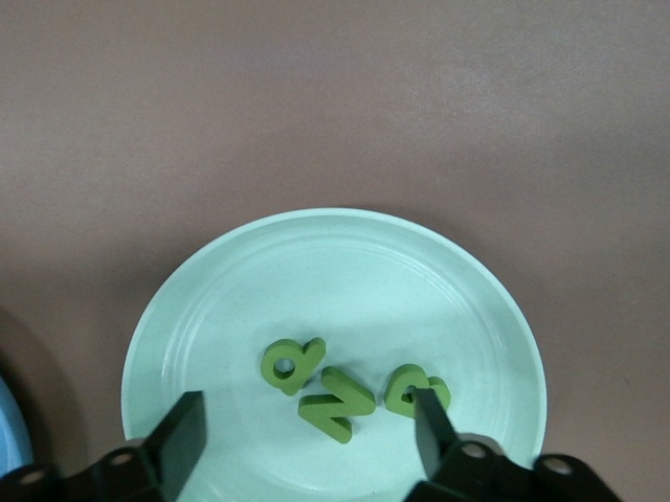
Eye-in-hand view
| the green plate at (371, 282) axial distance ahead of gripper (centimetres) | 3.9 |
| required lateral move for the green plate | right |
